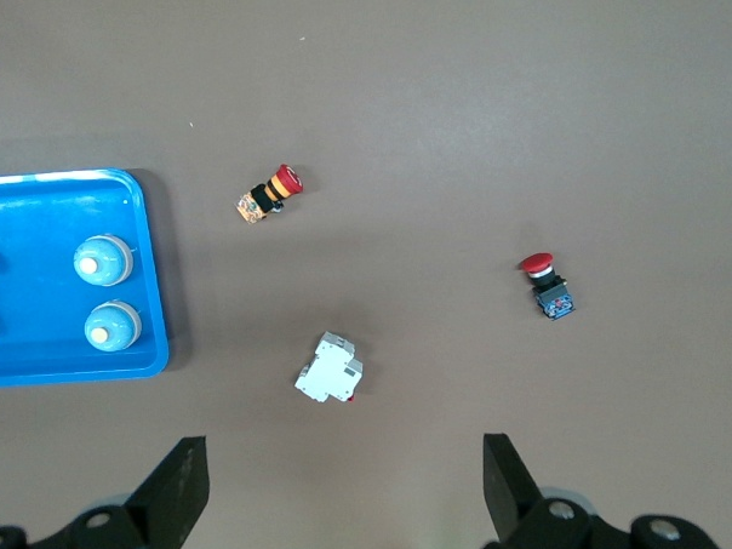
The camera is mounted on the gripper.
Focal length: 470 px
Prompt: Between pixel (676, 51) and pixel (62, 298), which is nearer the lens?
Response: pixel (676, 51)

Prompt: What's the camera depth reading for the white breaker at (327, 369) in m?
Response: 0.588 m

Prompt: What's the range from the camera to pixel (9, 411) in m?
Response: 0.661 m

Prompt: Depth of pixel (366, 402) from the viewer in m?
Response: 0.634 m

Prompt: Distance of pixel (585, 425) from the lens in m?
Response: 0.626 m

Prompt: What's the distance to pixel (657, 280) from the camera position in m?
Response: 0.580 m

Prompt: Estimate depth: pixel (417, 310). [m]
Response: 0.603 m

